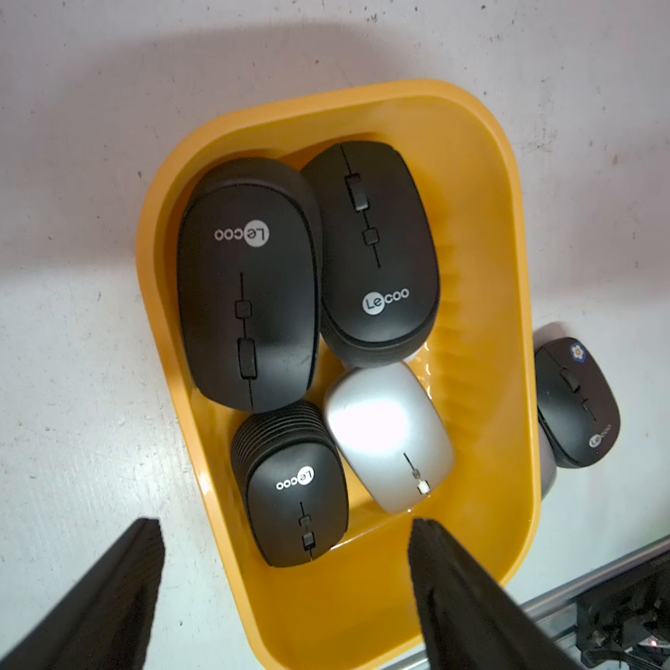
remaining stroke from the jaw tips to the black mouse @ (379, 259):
9.3 cm
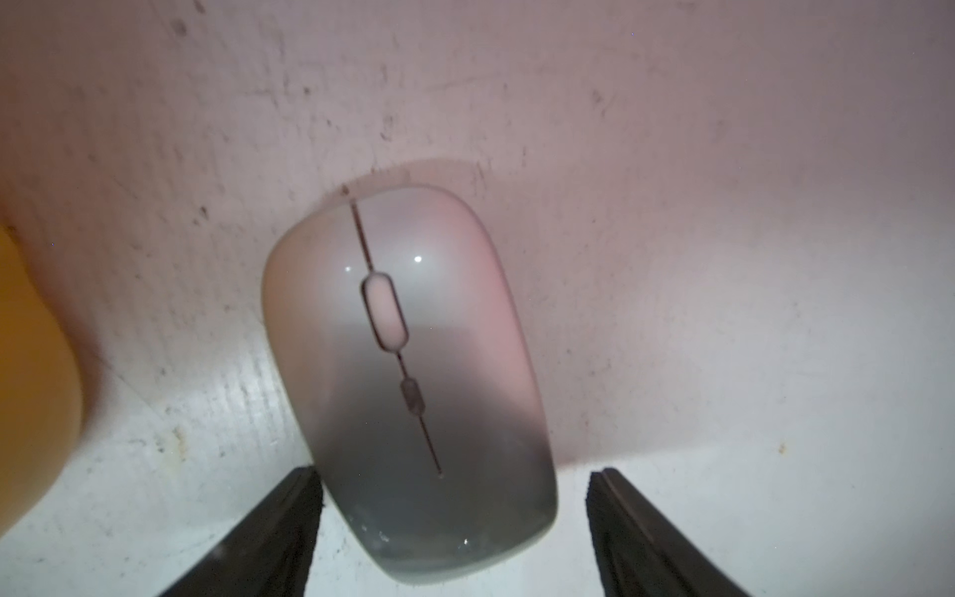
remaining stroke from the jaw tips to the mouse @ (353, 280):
0.7 cm
